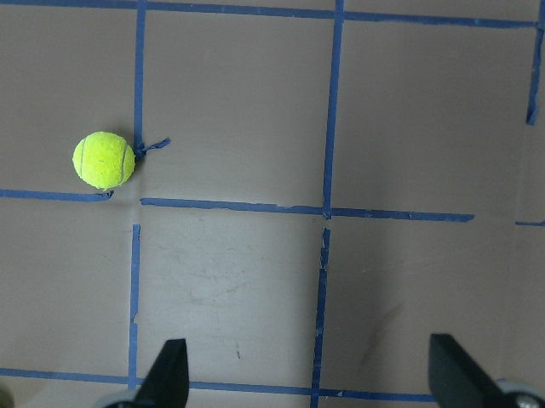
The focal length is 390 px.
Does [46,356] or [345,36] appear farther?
[46,356]

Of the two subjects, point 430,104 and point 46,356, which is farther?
point 46,356

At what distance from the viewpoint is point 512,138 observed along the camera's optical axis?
485mm

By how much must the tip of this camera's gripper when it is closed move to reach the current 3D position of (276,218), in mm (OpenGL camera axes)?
(-12, 40, -338)

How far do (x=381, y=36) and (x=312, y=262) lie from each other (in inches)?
11.43

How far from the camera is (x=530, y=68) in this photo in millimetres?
478

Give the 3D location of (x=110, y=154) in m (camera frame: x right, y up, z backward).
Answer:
(-0.185, 0.055, -0.440)

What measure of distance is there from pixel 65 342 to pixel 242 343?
232 millimetres

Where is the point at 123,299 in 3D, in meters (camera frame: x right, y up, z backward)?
(-0.199, -0.125, -0.511)

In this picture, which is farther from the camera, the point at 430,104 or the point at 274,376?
the point at 274,376

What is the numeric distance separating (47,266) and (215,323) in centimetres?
23.0

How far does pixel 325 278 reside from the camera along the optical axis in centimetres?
50.4

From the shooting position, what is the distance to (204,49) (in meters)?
0.481

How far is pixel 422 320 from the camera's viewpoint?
50.7cm

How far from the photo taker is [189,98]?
48.7 cm

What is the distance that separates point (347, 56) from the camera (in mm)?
480

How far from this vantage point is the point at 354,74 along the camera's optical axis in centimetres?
48.2

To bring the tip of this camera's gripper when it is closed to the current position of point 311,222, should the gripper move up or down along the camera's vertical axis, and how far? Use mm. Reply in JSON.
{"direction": "up", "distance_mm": 34}

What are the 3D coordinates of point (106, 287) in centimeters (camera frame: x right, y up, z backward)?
(-22.0, -11.0, -51.0)

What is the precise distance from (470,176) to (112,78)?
0.460 meters

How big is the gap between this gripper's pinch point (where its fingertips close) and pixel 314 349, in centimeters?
37.8

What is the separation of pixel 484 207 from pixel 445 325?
0.518 ft

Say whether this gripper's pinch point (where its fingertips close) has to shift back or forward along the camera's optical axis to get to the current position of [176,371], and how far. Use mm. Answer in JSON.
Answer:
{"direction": "back", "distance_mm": 29}

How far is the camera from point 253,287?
0.507 meters

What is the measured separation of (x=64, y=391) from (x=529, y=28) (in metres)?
0.751
